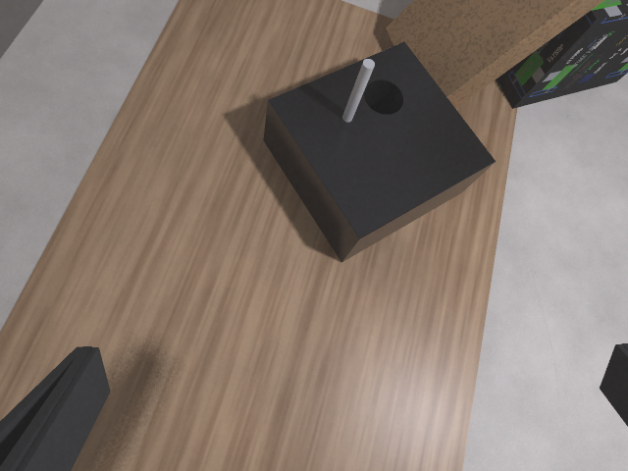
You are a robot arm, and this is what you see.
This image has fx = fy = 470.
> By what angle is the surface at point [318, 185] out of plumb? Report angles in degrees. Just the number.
1
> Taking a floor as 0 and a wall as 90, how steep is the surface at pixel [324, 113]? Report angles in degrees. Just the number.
0
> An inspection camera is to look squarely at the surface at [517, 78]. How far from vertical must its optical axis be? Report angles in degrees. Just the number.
90
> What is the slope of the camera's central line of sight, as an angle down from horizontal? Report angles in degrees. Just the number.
69
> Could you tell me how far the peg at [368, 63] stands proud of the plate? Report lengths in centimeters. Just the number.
5
